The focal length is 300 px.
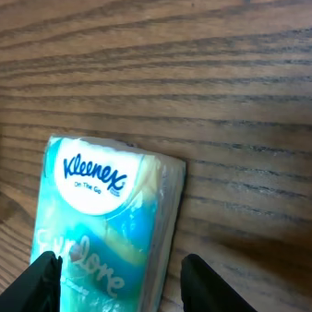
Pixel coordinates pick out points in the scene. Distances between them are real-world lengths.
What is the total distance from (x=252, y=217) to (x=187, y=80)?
0.186 feet

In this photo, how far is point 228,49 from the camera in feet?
0.372

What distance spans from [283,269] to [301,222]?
0.67 inches

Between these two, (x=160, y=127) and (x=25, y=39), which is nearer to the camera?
(x=160, y=127)

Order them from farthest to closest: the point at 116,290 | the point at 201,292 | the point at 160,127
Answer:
the point at 160,127
the point at 116,290
the point at 201,292

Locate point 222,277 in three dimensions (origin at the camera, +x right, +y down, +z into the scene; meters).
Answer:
(0.025, 0.045, 0.113)

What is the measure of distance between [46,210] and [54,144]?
26mm

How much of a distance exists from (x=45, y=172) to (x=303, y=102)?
97 mm

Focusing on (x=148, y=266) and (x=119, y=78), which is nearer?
(x=148, y=266)

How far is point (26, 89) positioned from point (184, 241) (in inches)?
4.48

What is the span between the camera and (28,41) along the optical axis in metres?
0.156

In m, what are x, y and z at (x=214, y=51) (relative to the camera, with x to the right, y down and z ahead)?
(0.022, -0.040, 0.115)

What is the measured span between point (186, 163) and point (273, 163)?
0.031 metres

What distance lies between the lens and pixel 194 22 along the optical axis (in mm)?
119

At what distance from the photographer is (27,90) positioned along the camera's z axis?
0.156 metres

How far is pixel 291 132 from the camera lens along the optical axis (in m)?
0.105

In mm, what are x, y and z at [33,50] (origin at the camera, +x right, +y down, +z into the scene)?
(-65, -56, 154)

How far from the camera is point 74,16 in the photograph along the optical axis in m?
0.143

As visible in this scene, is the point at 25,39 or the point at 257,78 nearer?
the point at 257,78

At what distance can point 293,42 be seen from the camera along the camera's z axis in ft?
0.343

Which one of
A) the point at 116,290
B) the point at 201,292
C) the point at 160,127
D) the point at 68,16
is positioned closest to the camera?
the point at 201,292

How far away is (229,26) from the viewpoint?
0.372 feet

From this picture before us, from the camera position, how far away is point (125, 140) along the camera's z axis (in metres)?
0.131
